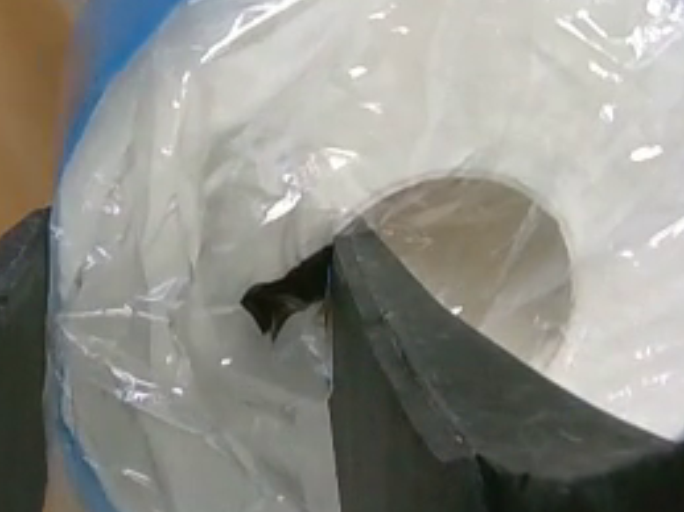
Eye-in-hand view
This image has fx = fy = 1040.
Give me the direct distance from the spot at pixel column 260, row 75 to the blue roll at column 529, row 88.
38 mm

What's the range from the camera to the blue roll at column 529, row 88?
145 mm

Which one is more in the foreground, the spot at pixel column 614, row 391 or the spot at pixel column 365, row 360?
the spot at pixel column 365, row 360

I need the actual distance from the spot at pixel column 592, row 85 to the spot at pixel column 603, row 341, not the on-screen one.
37 mm

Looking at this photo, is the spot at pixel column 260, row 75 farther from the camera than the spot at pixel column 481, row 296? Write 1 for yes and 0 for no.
0

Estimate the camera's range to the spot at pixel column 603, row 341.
156 mm

